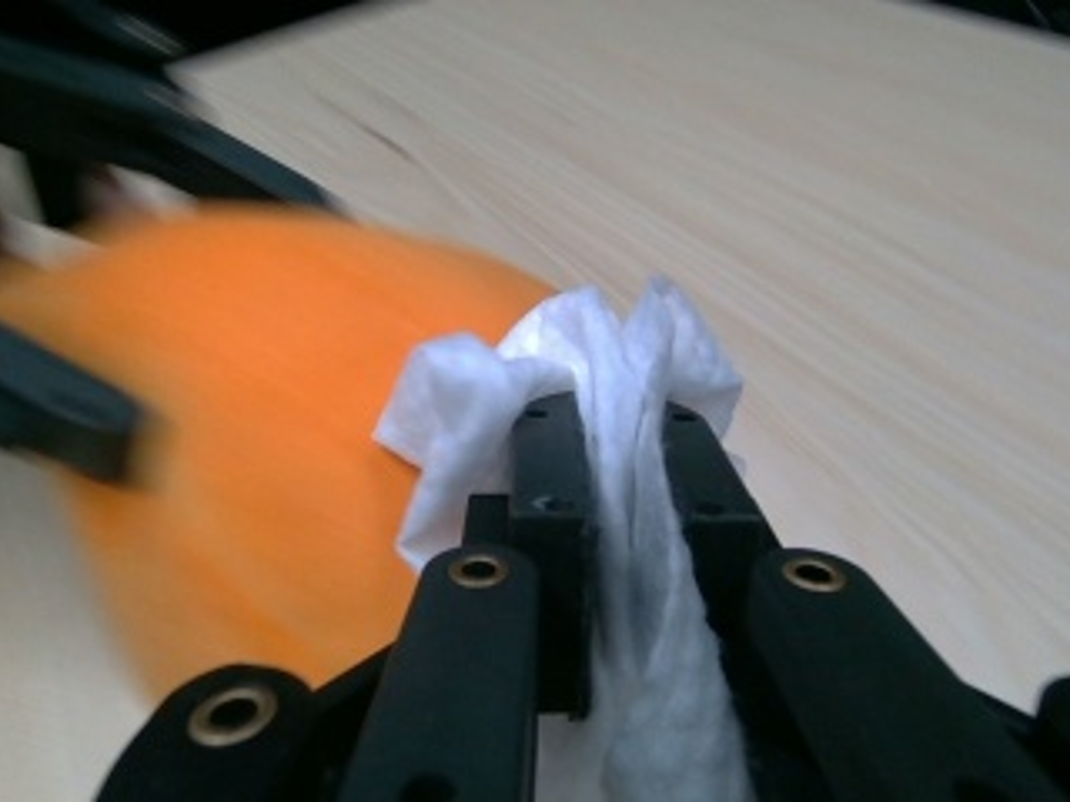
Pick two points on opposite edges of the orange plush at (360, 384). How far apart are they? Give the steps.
Physical size ≈ 8.0 cm
Opposite edges: (77, 515), (536, 303)
Size in pixels = √((536 − 77)² + (515 − 303)²) = 506 px
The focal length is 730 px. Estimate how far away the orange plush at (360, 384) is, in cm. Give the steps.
Distance = focal length × physical size / size in pixels = 730 × 8.0 / 506 = 11.5 cm
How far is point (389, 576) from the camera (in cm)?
9.8
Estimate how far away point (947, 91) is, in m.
0.37
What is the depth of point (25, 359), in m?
0.11
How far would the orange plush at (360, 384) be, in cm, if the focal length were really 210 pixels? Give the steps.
Distance = focal length × physical size / size in pixels = 210 × 8.0 / 506 = 3.3 cm
